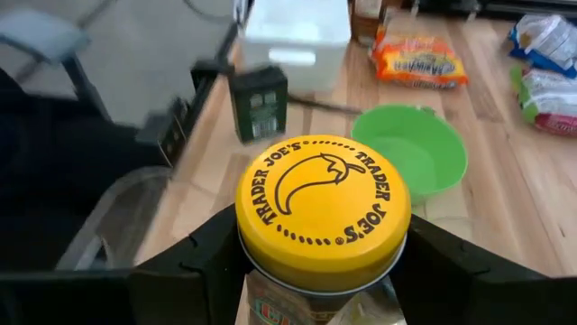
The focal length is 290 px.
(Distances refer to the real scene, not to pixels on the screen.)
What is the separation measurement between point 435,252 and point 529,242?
1.016ft

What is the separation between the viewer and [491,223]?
0.997 ft

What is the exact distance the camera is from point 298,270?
0.222ft

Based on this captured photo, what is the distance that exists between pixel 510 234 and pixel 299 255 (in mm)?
326

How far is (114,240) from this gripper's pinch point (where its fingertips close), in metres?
0.25

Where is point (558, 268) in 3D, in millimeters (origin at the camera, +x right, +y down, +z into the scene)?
(258, 99, 278)

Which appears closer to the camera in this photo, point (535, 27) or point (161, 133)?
point (161, 133)

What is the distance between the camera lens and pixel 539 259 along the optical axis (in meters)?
0.28

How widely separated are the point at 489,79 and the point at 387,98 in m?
0.18

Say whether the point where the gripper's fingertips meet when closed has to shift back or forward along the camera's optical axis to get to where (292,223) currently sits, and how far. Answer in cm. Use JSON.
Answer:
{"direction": "back", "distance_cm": 3.7}

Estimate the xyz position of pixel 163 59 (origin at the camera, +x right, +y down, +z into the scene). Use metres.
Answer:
(-0.757, -0.640, 1.772)

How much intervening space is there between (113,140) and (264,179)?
57.1 cm

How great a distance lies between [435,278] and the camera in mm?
70

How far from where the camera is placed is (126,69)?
170.6 cm

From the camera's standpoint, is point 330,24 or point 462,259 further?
point 330,24

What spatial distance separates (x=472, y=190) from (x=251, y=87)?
269 mm

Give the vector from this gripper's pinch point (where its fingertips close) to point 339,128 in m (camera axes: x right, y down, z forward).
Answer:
(0.055, -0.065, 0.267)

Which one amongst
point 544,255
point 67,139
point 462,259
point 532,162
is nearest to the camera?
point 462,259

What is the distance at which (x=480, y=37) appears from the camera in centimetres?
52.2

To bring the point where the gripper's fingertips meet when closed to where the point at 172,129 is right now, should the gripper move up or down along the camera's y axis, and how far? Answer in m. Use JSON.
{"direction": "up", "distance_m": 0.055}

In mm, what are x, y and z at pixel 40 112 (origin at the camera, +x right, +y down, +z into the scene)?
(-487, -102, 569)

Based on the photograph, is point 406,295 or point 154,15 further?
point 154,15

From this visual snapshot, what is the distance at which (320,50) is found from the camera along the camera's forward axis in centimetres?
35.1

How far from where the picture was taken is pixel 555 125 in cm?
36.3

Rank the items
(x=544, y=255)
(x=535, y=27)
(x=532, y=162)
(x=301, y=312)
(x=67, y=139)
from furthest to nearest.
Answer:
(x=67, y=139), (x=535, y=27), (x=532, y=162), (x=544, y=255), (x=301, y=312)

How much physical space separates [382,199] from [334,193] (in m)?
0.01

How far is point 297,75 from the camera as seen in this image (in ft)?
1.26
